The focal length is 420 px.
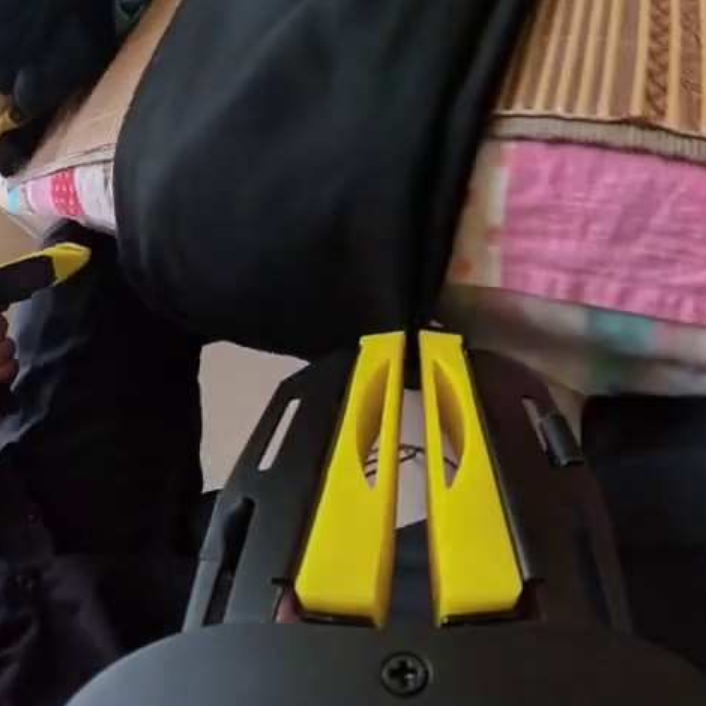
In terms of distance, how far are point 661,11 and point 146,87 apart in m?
0.327

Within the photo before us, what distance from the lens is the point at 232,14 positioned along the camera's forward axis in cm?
21.1

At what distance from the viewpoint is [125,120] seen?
0.279 m

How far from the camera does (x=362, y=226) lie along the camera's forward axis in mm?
161

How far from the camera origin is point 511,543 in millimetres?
64

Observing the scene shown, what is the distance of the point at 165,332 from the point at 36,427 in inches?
6.49

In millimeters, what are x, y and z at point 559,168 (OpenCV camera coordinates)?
(68, -63, 123)

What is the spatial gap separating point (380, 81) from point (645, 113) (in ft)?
0.323

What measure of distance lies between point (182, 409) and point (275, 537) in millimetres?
408

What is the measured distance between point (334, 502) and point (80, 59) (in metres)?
0.553

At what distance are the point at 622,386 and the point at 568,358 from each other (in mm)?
28

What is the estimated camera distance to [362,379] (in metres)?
0.102

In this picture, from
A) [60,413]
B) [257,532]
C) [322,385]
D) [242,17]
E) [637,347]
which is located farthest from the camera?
[60,413]

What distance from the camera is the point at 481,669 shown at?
4.3 centimetres

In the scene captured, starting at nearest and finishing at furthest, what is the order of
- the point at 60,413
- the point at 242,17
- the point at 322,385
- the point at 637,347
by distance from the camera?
the point at 322,385, the point at 637,347, the point at 242,17, the point at 60,413

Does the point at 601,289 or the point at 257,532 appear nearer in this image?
the point at 257,532

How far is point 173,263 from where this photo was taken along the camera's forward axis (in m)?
0.245

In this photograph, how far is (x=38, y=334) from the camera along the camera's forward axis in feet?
1.199

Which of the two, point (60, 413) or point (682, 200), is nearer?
point (682, 200)

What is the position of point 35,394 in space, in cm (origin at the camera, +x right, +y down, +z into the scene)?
(-30.6, 3.8, 34.4)

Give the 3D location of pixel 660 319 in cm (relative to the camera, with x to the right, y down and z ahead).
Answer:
(10.6, -1.2, 12.1)

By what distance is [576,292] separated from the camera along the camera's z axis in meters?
0.135

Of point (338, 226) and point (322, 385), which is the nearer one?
point (322, 385)
